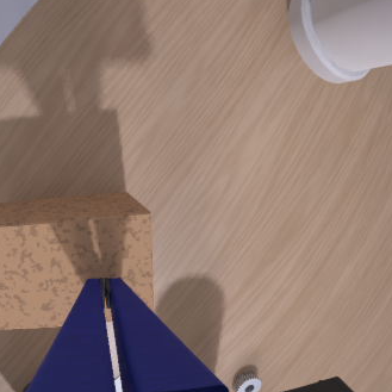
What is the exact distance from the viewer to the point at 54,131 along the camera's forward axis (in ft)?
0.683

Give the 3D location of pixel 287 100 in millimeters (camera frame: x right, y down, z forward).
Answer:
(76, -73, 267)

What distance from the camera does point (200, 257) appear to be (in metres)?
0.259

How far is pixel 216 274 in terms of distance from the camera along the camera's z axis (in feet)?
0.872

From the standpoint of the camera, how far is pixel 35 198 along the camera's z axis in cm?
21.0

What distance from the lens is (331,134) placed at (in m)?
0.288

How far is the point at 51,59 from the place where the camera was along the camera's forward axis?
201 millimetres

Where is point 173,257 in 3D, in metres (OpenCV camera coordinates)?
(-0.016, 0.045, 0.251)

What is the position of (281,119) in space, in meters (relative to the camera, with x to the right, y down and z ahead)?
(0.070, -0.058, 0.267)

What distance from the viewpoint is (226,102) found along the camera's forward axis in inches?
9.78

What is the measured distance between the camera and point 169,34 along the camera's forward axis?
227 millimetres

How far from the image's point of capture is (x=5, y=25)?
747 millimetres
